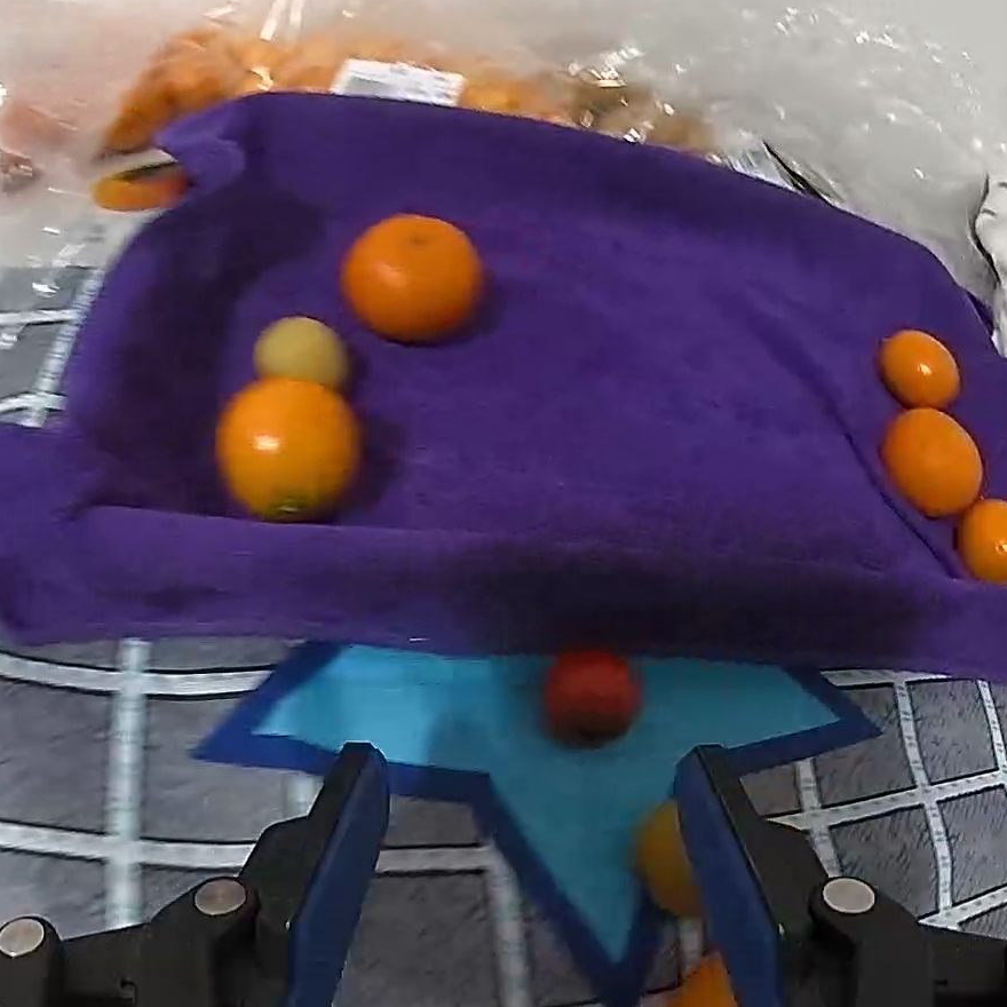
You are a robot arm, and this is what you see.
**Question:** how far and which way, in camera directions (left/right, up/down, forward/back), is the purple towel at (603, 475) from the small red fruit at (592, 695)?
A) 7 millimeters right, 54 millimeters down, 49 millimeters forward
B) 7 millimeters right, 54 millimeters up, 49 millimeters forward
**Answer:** B)

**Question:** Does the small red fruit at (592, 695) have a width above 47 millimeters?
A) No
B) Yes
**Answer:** A)

